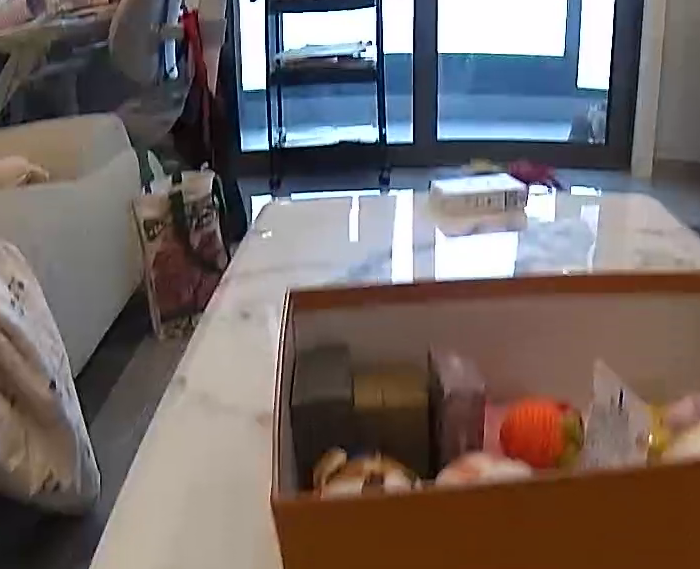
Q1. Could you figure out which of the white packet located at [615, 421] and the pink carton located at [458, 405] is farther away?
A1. The pink carton is the farther one.

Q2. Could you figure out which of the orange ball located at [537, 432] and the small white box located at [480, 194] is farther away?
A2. The small white box is the farther one.

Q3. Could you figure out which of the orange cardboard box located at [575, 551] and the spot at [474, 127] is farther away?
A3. The spot at [474, 127] is the farther one.

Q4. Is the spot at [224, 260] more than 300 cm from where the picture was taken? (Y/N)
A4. N

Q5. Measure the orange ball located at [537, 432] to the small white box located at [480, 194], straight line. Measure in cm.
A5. 61.4 cm or so.

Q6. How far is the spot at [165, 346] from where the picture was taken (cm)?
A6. Roughly 160.0 cm from the viewpoint.

